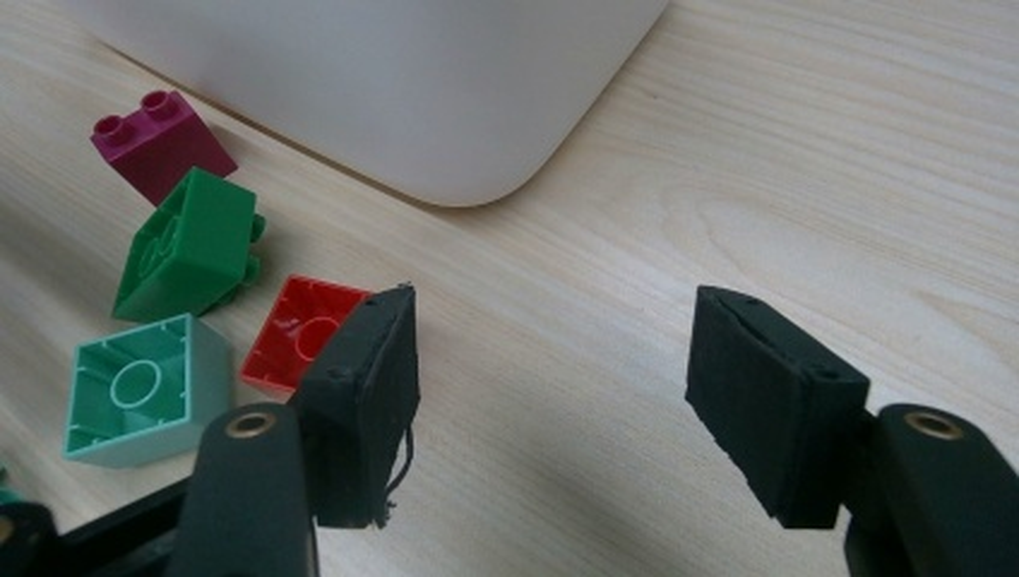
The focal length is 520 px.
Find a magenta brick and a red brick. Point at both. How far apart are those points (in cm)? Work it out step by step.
Magenta brick: at (162, 145), depth ≈ 17.4 cm
Red brick: at (301, 330), depth ≈ 13.9 cm
Offset in the image plane ≈ 8.5 cm
Depth offset = 17.4 - 13.9 = 3.5 cm
Total distance = sqrt(offset in the image plane^2 + depth offset^2) = sqrt(8.5^2 + 3.5^2) = 9.2 cm
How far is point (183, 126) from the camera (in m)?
0.17
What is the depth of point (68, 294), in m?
0.18
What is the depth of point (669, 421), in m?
0.14
